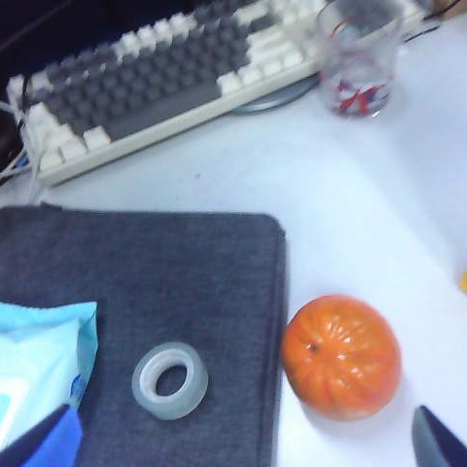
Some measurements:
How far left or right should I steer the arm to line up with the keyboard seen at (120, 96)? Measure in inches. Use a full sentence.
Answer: Lining my fingers up with the keyboard seen at (120, 96) takes a sideways move of 6.4 inches to the left.
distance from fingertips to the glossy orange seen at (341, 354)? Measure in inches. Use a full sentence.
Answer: Right now, the glossy orange seen at (341, 354) is 6.8 inches from the gripper tips.
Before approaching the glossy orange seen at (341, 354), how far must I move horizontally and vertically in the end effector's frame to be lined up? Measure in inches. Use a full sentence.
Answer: The alignment correction needed for the glossy orange seen at (341, 354) in the end effector's frame is 1.6 inches to the right and 4.3 inches down.
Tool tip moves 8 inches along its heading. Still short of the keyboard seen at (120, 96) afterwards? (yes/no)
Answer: Yes
